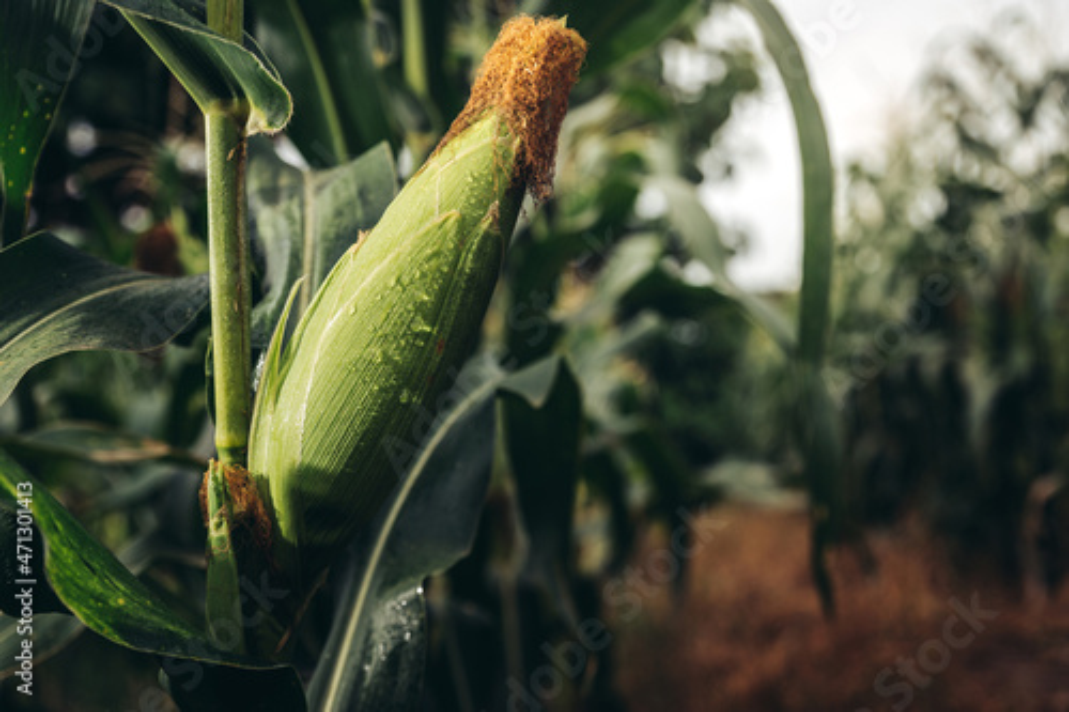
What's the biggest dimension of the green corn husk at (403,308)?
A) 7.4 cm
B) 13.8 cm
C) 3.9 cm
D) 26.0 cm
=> D) 26.0 cm
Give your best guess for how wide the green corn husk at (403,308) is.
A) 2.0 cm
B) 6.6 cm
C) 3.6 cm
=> B) 6.6 cm
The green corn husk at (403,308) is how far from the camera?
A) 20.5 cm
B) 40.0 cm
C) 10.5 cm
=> B) 40.0 cm
